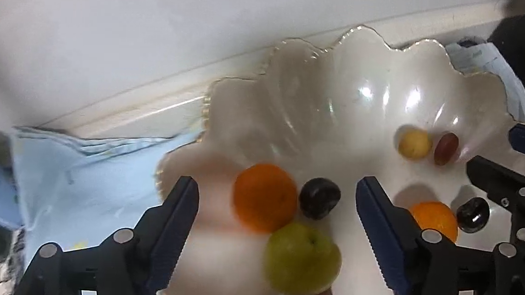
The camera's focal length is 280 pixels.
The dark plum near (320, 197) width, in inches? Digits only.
1.0
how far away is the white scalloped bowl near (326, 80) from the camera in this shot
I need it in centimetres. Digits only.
21.5
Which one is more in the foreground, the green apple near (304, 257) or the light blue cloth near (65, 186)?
green apple
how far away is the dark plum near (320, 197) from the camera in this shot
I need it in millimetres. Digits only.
178
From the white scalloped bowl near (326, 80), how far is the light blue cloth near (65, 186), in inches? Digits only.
10.2
